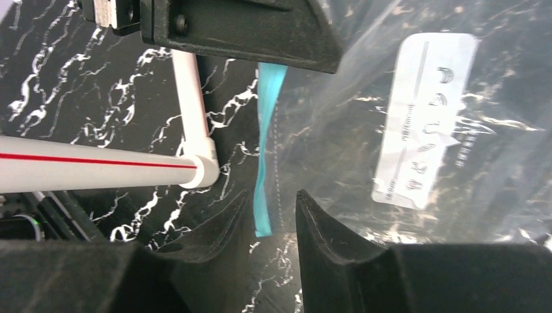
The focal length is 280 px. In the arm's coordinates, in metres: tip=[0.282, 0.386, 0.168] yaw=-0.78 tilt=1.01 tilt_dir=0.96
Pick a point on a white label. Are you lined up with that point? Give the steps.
White label: pixel (435, 55)
Spot straight below the gripper: (310, 193)
Gap right in the image: about 0.124 m
Gap up in the image: about 0.131 m
Image right, in the arm's axes = (cos(yaw), sin(yaw)) = (cos(-0.78), sin(-0.78)) = (0.711, -0.703)
Image up, in the arm's axes = (-sin(yaw), cos(yaw)) = (0.703, 0.711)
Move = gap right * image right + gap up * image up = 0.124 * (0.711, -0.703) + 0.131 * (0.703, 0.711) = (0.180, 0.006) m
New position = tip + move = (0.282, 0.386) + (0.180, 0.006) = (0.462, 0.392) m
Distance to move = sqrt(0.180^2 + 0.006^2) = 0.180 m
Lined up (within 0.02 m)? 0.180 >= 0.02, so no
